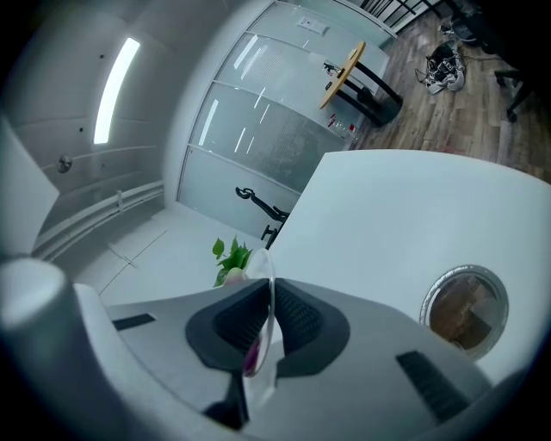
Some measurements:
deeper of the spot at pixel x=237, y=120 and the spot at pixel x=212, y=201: The spot at pixel x=212, y=201.
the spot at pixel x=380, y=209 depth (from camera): 14 cm.
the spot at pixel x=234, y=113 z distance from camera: 154 cm.
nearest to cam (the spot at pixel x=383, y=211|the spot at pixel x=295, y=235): The spot at pixel x=383, y=211.
